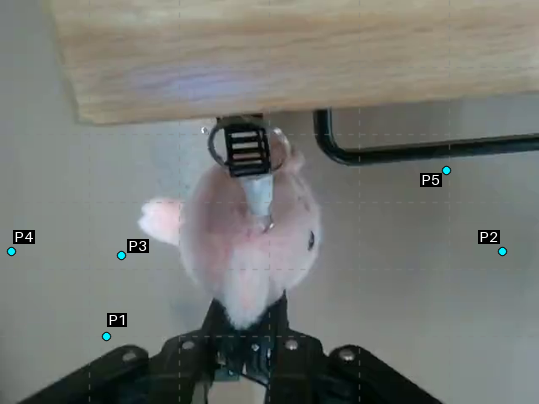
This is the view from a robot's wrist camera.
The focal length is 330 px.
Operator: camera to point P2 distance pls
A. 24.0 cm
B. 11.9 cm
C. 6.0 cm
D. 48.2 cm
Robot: D
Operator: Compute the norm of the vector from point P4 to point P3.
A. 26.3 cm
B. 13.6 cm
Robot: B
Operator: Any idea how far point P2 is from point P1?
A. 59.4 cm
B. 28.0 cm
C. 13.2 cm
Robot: A
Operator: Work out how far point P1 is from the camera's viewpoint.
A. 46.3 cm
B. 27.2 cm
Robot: A
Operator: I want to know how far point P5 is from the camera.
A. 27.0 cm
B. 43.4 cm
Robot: B
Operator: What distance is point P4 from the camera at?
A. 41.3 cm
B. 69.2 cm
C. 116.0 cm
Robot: A
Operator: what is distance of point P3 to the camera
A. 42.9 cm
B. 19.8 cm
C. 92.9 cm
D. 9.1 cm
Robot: A
